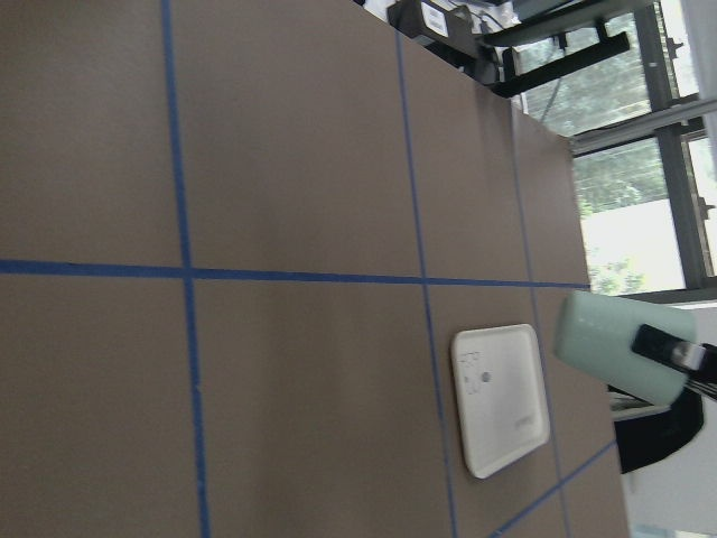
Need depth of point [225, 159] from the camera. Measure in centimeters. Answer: Approximately 53.0 cm.
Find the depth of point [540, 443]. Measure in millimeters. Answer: Approximately 979 mm.
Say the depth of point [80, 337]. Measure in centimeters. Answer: Approximately 40.3 cm.
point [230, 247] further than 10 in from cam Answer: Yes.
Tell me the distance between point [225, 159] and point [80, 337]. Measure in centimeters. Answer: Approximately 22.4 cm.
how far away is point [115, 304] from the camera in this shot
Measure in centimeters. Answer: Approximately 42.8 cm.
